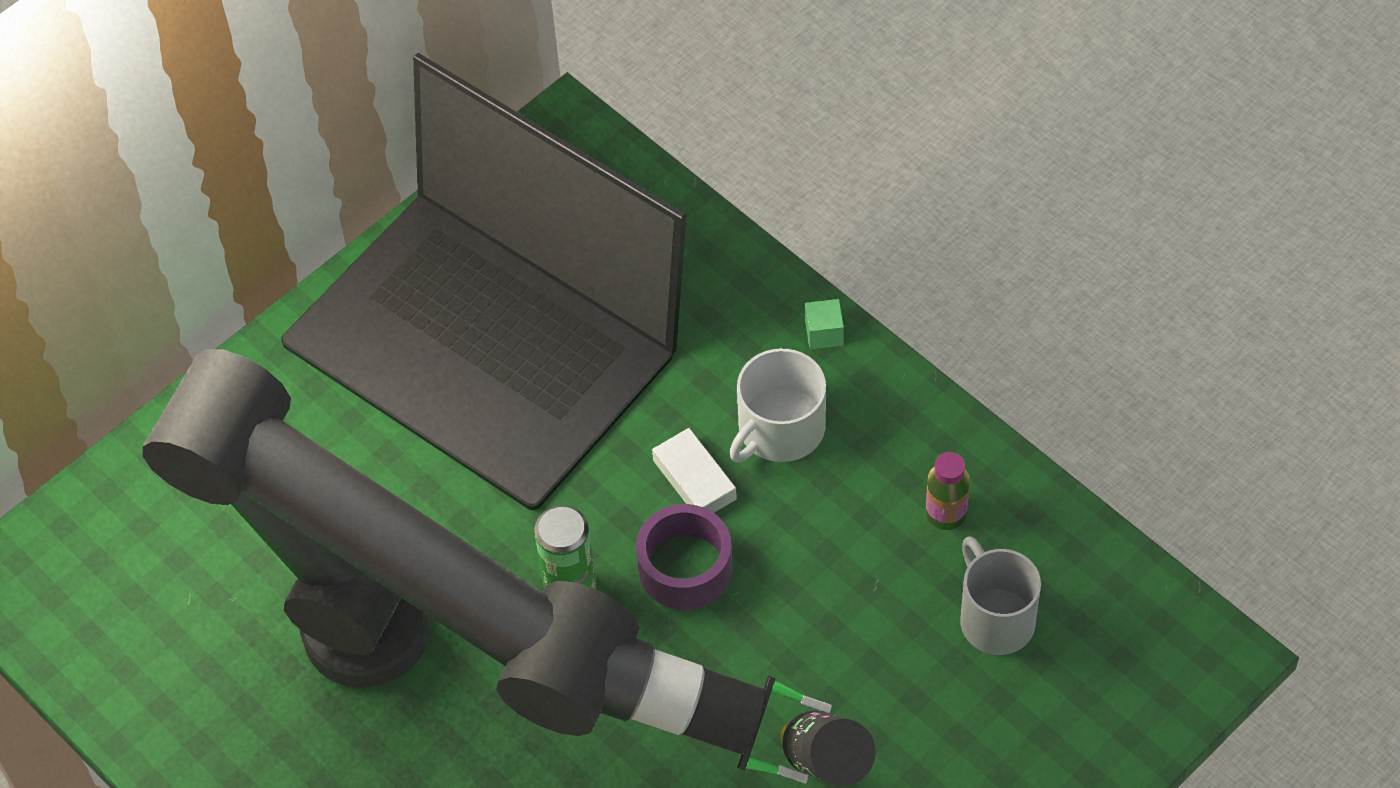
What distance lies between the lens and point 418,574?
8.767ft

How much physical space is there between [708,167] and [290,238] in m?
1.199

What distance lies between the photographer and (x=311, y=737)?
2902 millimetres

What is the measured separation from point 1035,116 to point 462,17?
1368 millimetres

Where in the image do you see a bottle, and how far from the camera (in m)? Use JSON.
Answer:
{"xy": [947, 492], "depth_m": 2.941}

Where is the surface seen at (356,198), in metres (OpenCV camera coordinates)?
(-0.378, -0.215, 3.223)

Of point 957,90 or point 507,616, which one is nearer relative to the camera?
point 507,616

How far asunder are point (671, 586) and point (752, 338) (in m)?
0.338

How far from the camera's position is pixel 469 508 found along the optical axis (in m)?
3.033

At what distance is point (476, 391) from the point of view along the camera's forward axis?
3.094 meters

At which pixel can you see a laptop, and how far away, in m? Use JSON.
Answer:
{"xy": [504, 295], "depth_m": 3.156}

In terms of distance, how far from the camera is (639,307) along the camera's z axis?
3.092 meters

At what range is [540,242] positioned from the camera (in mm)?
3134

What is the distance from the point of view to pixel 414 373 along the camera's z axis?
3.109 meters

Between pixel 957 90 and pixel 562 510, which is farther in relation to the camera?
pixel 957 90

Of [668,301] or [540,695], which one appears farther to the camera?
[668,301]

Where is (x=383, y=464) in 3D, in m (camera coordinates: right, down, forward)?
(-0.331, 0.074, 3.065)

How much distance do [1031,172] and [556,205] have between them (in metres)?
1.342

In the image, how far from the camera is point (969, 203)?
4223 millimetres
